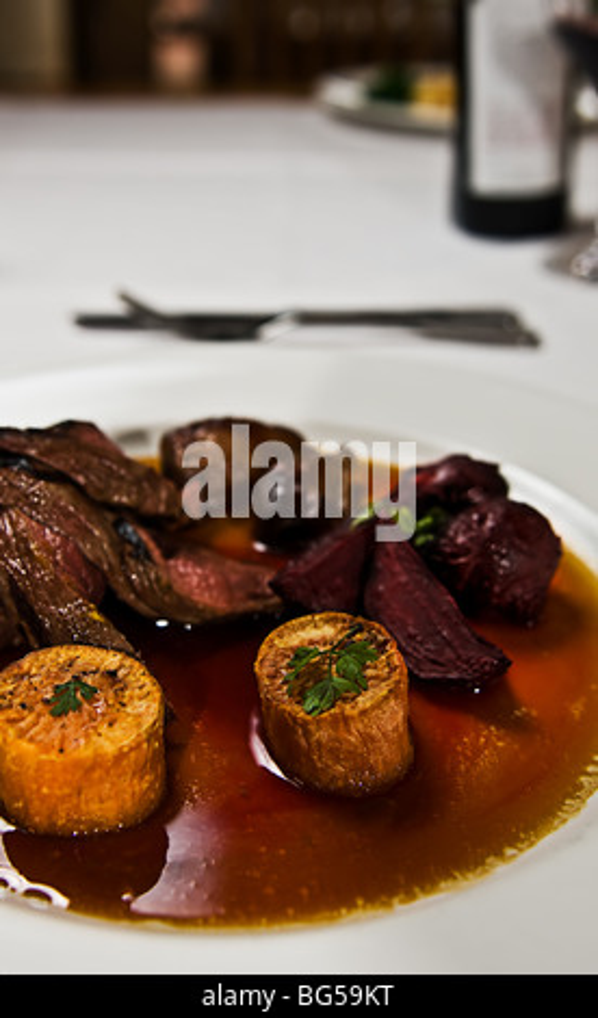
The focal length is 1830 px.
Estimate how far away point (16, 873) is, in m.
0.582
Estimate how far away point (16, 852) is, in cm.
59.1
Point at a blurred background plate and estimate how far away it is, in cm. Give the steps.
Pixel: (393, 98)
Endpoints: (317, 92), (453, 100)
Apparent span = √((453 - 317)² + (100 - 92)²) = 136 px
Actual span ≈ 10.5 cm
Depth = focal length · actual span / apparent span = 1830 · 10.5 / 136 = 141.3 cm
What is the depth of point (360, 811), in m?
0.616
